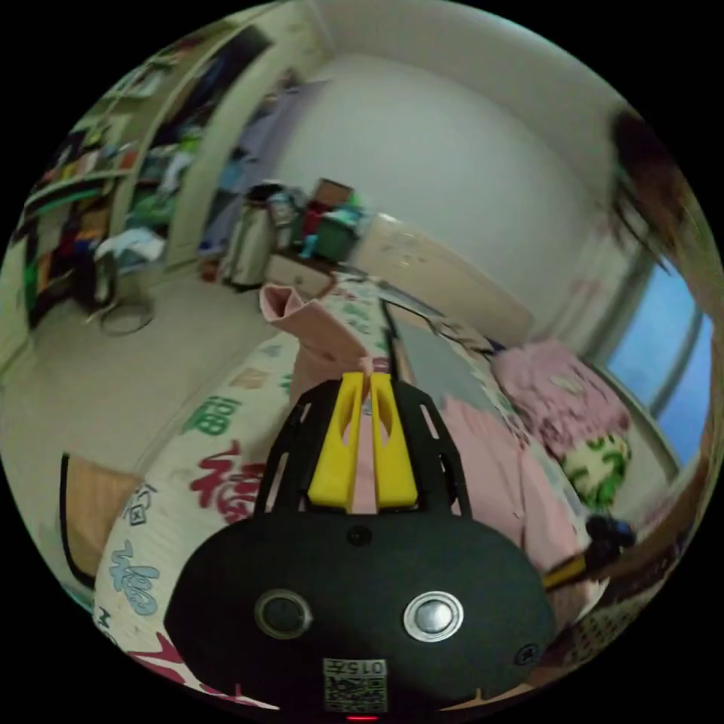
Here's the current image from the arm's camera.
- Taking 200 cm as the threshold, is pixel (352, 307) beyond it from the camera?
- No.
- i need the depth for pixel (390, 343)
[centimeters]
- 101.0 cm.
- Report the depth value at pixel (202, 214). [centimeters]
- 149.0 cm.
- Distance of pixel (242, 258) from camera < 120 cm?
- No.
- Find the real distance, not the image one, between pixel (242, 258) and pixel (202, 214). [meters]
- 0.785 m.
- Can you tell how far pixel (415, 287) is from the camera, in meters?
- 2.229 m.
